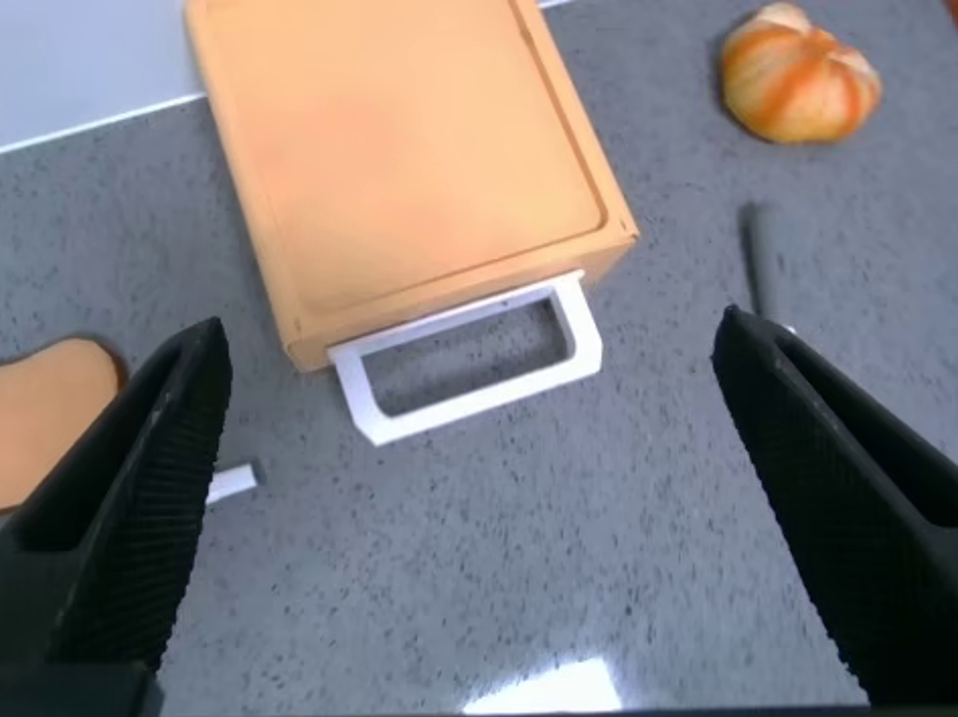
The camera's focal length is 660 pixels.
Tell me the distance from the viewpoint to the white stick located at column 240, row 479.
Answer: 36.9 cm
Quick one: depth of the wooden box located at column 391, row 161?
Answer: 35.3 cm
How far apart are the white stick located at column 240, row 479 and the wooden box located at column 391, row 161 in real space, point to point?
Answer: 19.5 cm
